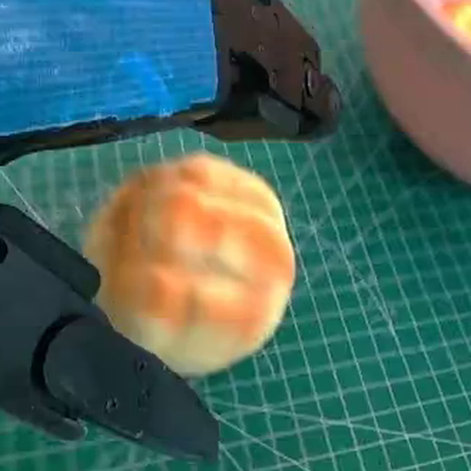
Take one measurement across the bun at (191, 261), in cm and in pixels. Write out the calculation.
Physical size ≈ 5.7 cm
Edges: (164, 160), (221, 369)
Size in pixels = √((221 − 164)² + (369 − 160)²) = 217 px
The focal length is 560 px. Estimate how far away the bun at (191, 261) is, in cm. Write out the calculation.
Depth = focal length × physical size ÷ size in pixels = 560 × 5.7 ÷ 217 = 14.7 cm
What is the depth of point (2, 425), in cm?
16.9
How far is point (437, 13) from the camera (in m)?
0.16
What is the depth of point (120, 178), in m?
0.21
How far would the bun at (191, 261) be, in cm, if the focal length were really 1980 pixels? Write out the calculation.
Depth = focal length × physical size ÷ size in pixels = 1980 × 5.7 ÷ 217 = 52.0 cm
